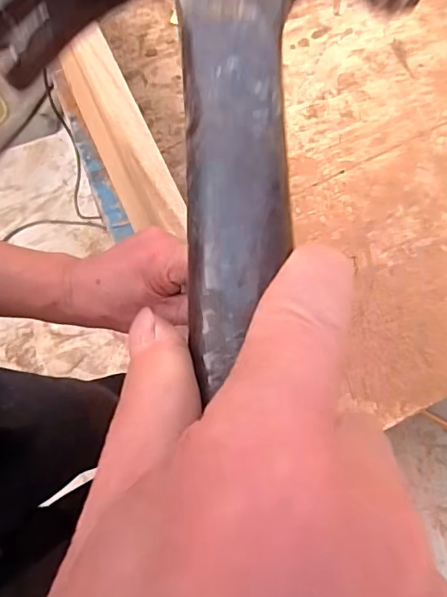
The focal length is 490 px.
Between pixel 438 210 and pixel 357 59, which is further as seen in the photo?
pixel 357 59

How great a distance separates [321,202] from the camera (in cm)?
54.8

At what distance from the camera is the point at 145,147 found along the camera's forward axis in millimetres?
486

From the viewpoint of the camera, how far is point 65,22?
159 millimetres

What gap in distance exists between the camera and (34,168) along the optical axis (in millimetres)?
1492

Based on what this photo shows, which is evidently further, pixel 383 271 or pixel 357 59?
pixel 357 59

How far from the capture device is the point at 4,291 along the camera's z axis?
1.142ft

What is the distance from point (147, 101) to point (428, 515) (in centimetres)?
104.1

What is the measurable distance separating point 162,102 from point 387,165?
276 mm

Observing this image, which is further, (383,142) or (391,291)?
(383,142)

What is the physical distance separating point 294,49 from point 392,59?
12.0 centimetres

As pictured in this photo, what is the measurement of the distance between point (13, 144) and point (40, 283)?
131.6 centimetres

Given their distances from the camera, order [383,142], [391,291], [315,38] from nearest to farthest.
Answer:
[391,291], [383,142], [315,38]

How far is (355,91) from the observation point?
0.587 meters

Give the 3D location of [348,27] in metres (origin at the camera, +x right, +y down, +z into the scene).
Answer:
(0.159, -0.337, 0.617)

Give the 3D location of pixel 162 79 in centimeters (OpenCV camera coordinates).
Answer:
(-7.0, -26.4, 61.9)

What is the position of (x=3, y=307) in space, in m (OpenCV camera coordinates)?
(-0.151, 0.007, 0.358)

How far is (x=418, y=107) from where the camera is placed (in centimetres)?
57.0

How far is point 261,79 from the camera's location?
14.0 centimetres

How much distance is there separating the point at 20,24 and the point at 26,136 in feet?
4.841

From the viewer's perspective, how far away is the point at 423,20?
1.997ft

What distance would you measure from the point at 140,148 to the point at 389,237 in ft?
0.895

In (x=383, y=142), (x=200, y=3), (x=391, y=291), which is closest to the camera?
(x=200, y=3)
